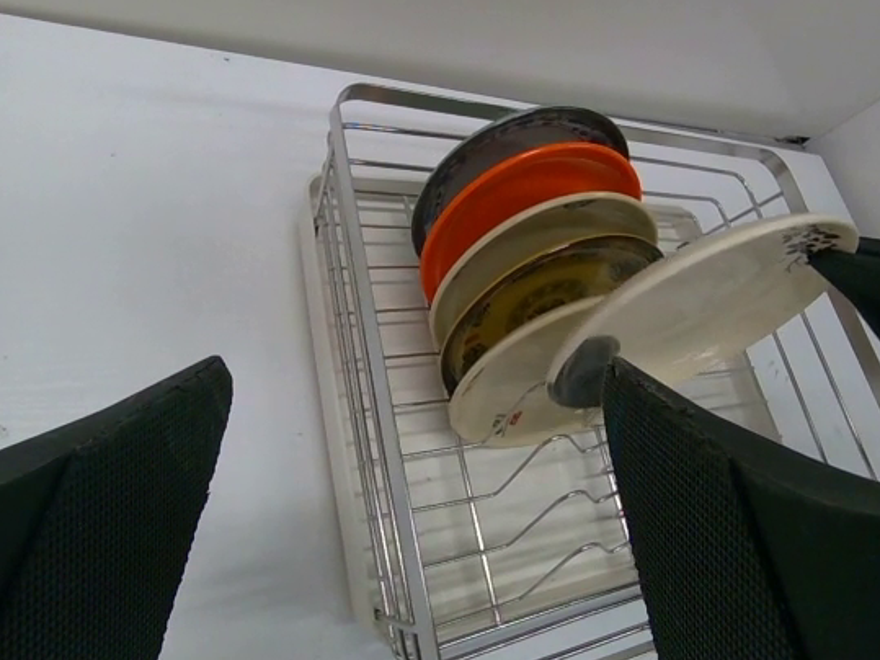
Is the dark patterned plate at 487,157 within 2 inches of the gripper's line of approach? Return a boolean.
False

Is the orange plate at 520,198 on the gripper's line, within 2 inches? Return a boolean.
False

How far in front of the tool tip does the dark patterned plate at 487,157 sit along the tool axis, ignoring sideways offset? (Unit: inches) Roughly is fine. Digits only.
8

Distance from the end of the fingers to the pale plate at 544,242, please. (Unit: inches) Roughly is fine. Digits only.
8

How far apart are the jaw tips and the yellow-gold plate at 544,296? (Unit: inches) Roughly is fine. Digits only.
9

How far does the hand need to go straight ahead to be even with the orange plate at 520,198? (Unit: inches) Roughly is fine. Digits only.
7

